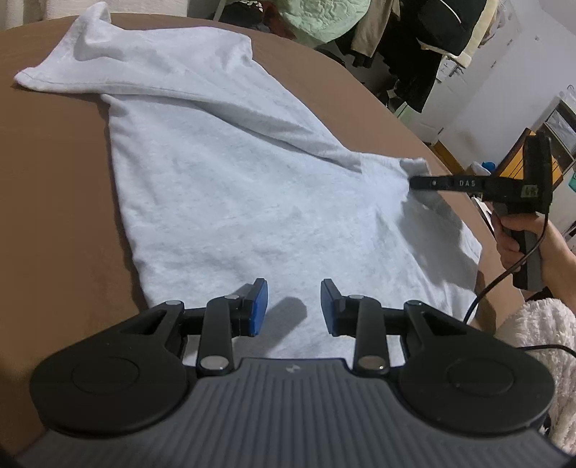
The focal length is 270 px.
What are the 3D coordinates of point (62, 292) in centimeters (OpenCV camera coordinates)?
(-13.3, 3.6, 11.2)

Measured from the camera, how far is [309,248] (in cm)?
19.9

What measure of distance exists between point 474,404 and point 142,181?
0.706 feet

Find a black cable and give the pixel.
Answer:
[505, 274]

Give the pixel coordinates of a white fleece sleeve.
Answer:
(553, 324)

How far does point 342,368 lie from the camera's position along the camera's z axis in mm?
62

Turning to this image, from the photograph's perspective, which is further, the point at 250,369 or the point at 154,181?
the point at 154,181

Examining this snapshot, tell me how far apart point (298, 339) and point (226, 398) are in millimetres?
111

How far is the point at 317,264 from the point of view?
0.20 m

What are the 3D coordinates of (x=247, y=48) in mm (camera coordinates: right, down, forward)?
(-77, -337, 405)

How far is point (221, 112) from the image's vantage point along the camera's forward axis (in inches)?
9.87

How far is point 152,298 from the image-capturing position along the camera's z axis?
0.14 meters

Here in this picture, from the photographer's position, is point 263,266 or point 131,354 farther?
point 263,266

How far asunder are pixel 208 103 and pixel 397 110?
1.92m

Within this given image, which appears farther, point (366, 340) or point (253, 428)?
point (366, 340)

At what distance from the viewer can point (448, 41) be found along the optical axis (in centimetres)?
93.1

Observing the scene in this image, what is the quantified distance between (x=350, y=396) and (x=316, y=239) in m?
0.16

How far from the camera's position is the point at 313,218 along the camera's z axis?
21.9 centimetres

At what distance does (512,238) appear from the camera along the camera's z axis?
0.25 metres
